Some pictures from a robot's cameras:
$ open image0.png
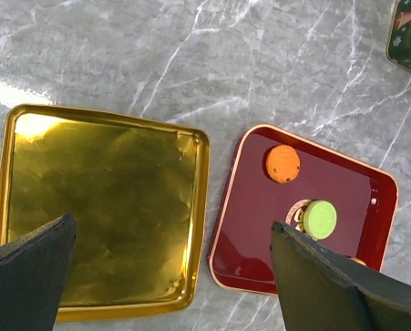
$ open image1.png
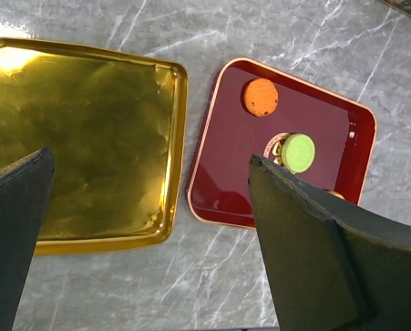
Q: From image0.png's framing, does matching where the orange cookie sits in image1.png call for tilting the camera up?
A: no
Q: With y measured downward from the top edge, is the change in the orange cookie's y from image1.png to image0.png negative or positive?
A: positive
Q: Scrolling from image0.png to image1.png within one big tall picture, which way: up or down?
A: down
